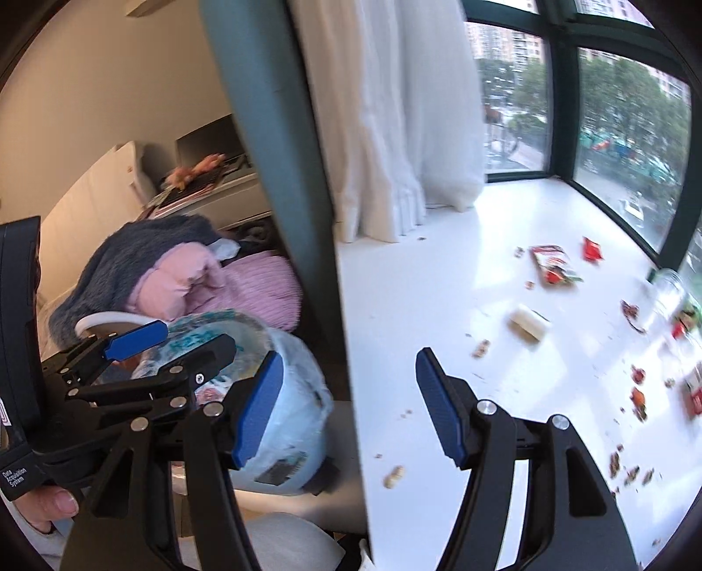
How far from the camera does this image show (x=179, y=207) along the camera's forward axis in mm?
700

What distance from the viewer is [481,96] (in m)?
0.37

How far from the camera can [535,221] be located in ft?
1.70

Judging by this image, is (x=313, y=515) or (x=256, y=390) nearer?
(x=256, y=390)

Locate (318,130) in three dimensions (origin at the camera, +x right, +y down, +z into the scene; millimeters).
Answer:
(-64, -347, 505)

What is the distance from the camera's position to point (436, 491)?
23.0 centimetres

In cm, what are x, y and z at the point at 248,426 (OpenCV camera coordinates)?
(-3.2, 4.4, 7.5)

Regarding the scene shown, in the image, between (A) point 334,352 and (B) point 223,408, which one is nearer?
(B) point 223,408

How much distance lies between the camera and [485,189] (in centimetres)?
64.8

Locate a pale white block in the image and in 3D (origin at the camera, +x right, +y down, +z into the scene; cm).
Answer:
[531,324], at (26.8, 4.9, 32.4)

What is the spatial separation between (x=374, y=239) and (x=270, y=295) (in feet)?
0.90

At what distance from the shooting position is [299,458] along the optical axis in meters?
0.27

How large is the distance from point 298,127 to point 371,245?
301mm

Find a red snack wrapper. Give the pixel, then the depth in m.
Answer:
[553,265], 0.399 m

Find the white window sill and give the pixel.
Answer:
(417, 316)

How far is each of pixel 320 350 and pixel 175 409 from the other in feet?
2.92

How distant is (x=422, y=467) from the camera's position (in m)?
0.26

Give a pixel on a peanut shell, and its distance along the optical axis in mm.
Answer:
(393, 477), 254 mm

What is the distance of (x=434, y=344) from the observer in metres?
0.37

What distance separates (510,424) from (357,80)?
47.7 centimetres

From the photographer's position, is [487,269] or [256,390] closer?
[256,390]
